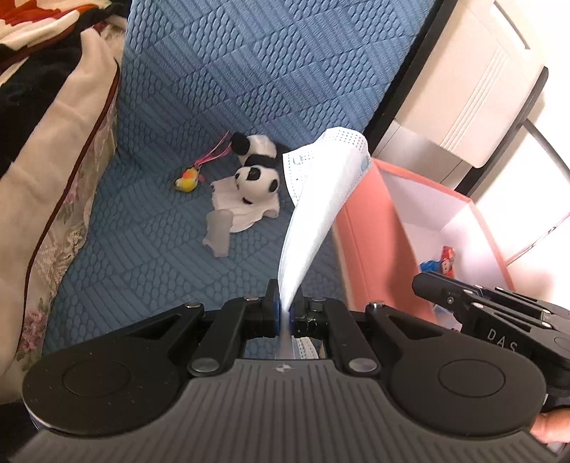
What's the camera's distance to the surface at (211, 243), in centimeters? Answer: 31.9 centimeters or so.
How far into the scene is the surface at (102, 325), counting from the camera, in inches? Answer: Maybe 8.5 inches.
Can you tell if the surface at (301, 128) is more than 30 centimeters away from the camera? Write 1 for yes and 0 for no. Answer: 1
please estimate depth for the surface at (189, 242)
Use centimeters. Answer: About 32.1 centimeters from the camera.
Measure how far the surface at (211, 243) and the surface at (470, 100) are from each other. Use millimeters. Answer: Best guess: 472 millimeters.
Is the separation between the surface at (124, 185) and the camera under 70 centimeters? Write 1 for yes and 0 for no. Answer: 1
